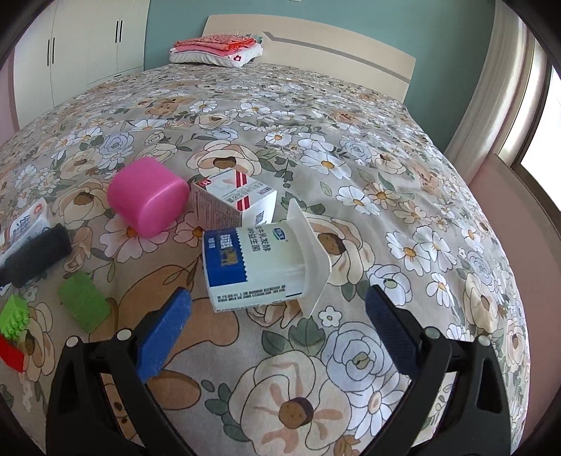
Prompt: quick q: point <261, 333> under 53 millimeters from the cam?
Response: Nope

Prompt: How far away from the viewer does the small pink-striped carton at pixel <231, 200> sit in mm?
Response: 153 millimeters

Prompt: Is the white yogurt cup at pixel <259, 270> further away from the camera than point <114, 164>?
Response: Nope

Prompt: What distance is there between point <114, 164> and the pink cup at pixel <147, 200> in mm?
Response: 170 millimeters

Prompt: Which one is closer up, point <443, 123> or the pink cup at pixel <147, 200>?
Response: The pink cup at pixel <147, 200>

